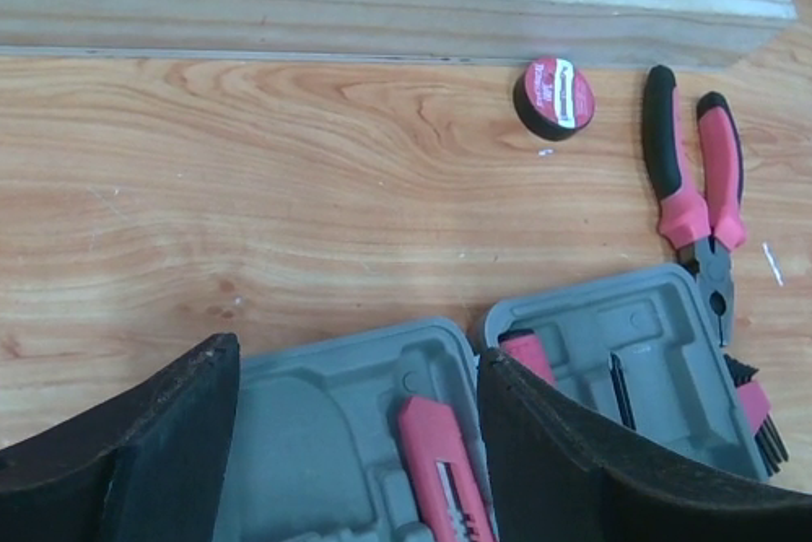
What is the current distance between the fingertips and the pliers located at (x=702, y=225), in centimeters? 25.1
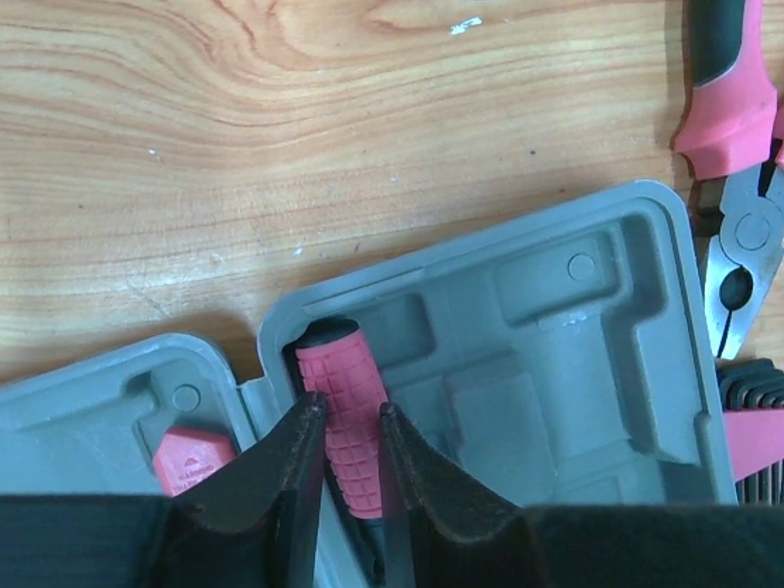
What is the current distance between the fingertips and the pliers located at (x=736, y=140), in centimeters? 13.1
